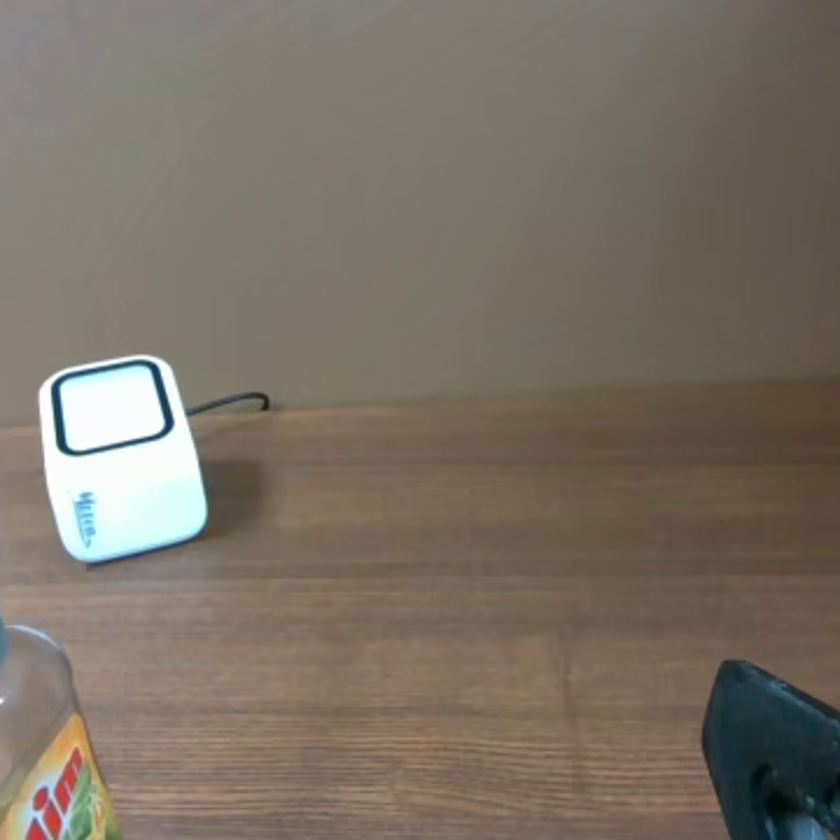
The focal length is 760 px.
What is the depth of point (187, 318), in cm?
61.0
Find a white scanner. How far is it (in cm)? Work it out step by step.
Position in the image: (127, 493)
Edge pixels: (48, 474), (191, 439)
Size in the image = sqrt((191 - 48)**2 + (474 - 439)**2) = 147 px
Actual size ~ 8.6 cm
Distance = focal length * actual size / size in the image = 760 * 8.6 / 147 = 44.5 cm
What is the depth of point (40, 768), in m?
0.189
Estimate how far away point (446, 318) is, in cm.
59.2
